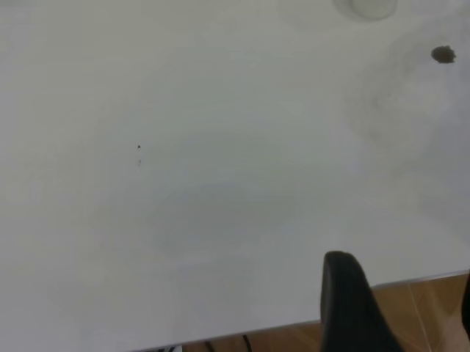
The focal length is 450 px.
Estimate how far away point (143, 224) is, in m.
0.509
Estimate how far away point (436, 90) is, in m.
0.575
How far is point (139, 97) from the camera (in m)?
0.585
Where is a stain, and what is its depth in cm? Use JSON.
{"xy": [443, 54], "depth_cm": 59.9}
